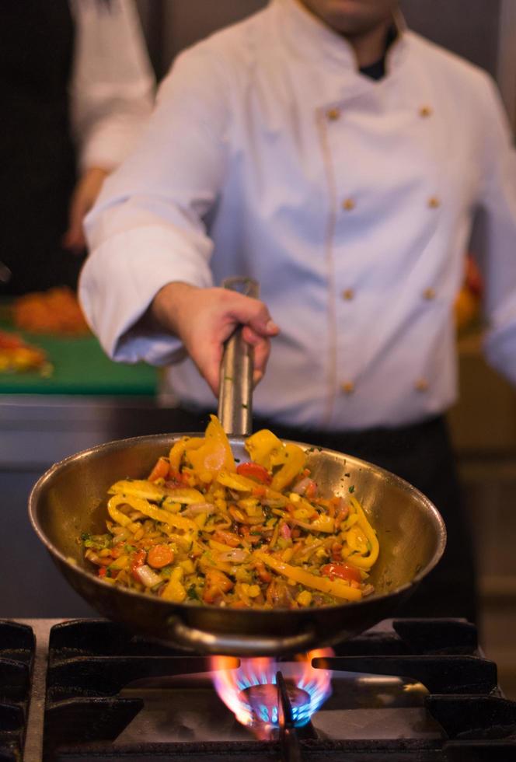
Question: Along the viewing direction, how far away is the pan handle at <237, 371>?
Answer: 4.2 feet, roughly.

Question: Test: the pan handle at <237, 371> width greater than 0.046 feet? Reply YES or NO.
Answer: YES

